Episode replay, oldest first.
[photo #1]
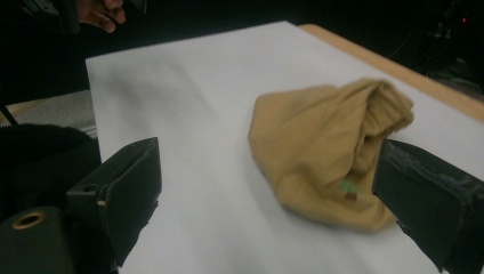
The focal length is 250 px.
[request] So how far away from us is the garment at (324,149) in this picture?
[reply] 22.1 centimetres
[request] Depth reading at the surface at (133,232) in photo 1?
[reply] 7.1 centimetres
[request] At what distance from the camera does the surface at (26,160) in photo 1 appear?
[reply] 38.6 centimetres
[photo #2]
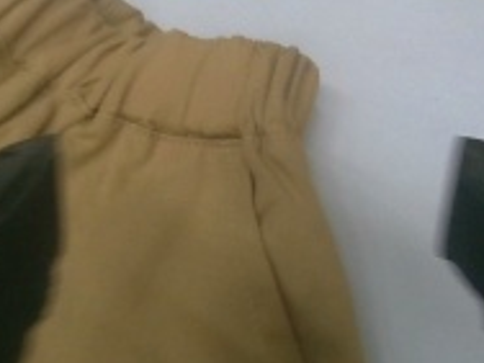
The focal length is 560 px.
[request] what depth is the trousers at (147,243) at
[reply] 15.6 centimetres
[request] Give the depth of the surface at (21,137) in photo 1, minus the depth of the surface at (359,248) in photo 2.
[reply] 23.5 centimetres
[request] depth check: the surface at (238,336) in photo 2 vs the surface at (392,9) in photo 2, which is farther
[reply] the surface at (392,9) in photo 2
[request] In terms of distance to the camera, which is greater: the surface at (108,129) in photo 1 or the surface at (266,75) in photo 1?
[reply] the surface at (266,75) in photo 1
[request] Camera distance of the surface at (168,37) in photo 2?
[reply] 19.2 centimetres
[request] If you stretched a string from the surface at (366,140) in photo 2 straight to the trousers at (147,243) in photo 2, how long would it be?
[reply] 7.7 centimetres
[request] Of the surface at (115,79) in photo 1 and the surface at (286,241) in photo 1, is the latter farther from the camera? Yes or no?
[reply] no
